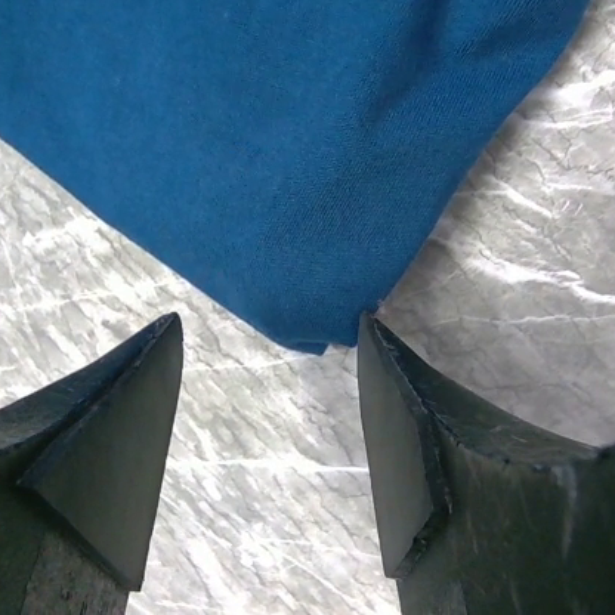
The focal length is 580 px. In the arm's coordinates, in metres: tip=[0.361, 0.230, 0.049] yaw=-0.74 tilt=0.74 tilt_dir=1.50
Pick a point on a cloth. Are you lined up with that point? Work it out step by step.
Cloth: pixel (268, 89)
Spot straight below the gripper: (292, 312)
Gap right in the image ≈ -0.009 m
Gap up in the image ≈ 0.059 m
Image right, in the arm's axes = (cos(yaw), sin(yaw)) = (cos(-0.74), sin(-0.74)) = (0.738, -0.674)
Image up, in the arm's axes = (-sin(yaw), cos(yaw)) = (0.674, 0.738)
Move = gap right × image right + gap up × image up = -0.009 × (0.738, -0.674) + 0.059 × (0.674, 0.738) = (0.033, 0.050) m
Goal = tip + move = (0.361, 0.230) + (0.033, 0.050) = (0.394, 0.280) m
Distance to move = √(0.033² + 0.050²) = 0.060 m
Lined up (within 0.02 m)? 0.060 ≥ 0.02, so no
